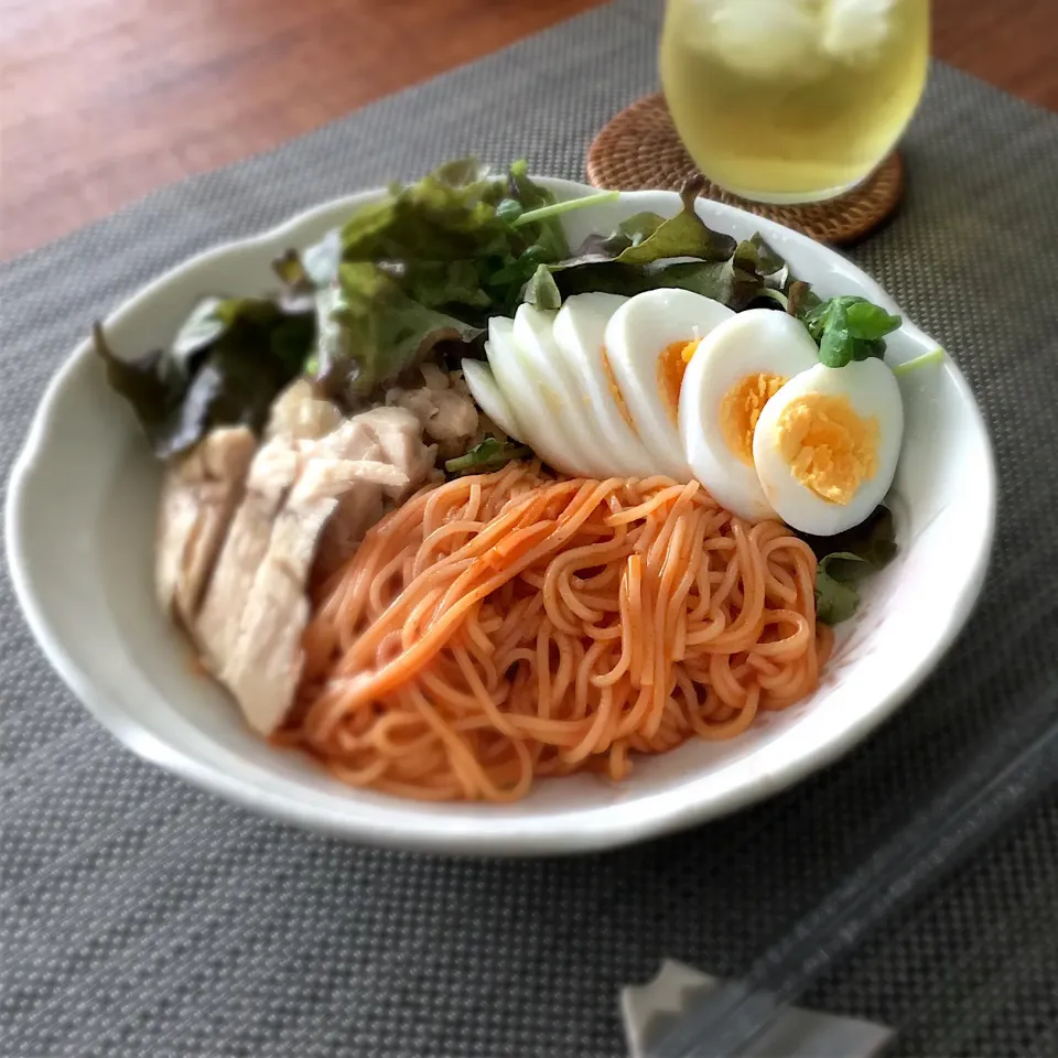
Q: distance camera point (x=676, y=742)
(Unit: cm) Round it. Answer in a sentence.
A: The range from the camera to point (x=676, y=742) is 35 cm.
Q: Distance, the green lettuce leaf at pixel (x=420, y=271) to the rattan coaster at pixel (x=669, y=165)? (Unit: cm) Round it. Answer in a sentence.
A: In the real scene, the green lettuce leaf at pixel (x=420, y=271) and the rattan coaster at pixel (x=669, y=165) are separated by 16 cm, point to point.
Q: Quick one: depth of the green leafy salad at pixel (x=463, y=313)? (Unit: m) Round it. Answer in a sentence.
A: Along the camera's viewing axis, the green leafy salad at pixel (x=463, y=313) is 0.40 m out.
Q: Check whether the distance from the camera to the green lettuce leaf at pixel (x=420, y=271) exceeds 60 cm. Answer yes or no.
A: No.
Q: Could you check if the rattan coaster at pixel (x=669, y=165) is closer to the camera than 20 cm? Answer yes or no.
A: No.
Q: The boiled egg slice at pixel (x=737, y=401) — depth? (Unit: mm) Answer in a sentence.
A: The boiled egg slice at pixel (x=737, y=401) appears at a camera distance of 370 mm.
